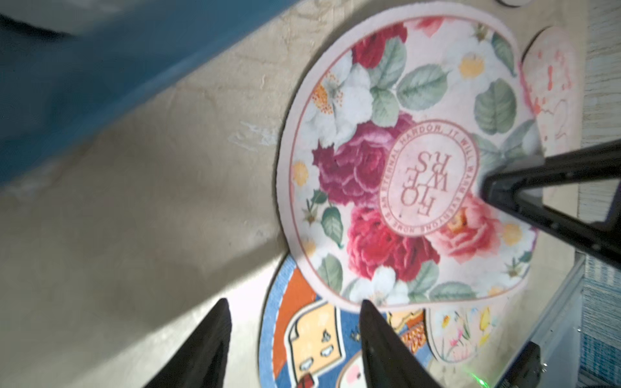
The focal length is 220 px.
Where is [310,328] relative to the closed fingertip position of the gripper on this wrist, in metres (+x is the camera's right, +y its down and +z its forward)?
(0.004, 0.027, 0.034)

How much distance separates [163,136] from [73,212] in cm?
3.9

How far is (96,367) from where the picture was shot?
0.283 ft

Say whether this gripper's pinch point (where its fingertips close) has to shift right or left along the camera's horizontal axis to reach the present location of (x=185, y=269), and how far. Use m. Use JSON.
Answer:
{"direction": "left", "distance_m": 0.052}

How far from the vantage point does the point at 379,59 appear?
4.62 inches

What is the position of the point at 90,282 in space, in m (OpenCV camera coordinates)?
(-0.081, 0.033, 0.082)

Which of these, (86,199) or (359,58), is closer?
(86,199)

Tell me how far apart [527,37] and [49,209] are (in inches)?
13.75

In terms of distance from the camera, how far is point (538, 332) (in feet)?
1.01

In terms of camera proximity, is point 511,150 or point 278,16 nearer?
point 278,16

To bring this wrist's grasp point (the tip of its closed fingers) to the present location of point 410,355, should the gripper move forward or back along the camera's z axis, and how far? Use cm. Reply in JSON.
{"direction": "back", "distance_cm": 2.9}

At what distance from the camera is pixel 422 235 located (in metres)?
0.15

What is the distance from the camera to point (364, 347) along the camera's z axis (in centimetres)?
8.9

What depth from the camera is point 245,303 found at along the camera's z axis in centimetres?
11.0

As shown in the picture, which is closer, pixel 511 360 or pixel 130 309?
pixel 130 309

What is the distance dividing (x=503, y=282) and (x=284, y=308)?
0.567 feet

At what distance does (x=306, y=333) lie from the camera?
12.9cm

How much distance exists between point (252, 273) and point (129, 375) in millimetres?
61

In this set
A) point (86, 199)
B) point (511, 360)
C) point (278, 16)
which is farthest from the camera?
point (511, 360)

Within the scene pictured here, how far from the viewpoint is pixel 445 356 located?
20.0 centimetres

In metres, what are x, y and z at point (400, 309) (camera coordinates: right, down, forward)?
(0.071, 0.082, 0.158)

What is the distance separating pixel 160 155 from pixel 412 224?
144 mm

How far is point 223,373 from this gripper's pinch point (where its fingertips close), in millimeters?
37

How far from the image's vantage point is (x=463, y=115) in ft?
0.43

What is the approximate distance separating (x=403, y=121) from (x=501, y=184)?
0.07 meters

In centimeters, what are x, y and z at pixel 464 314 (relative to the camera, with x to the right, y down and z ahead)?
(15.5, 11.3, 20.8)

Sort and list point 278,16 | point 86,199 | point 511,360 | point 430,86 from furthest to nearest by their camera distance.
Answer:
1. point 511,360
2. point 430,86
3. point 278,16
4. point 86,199
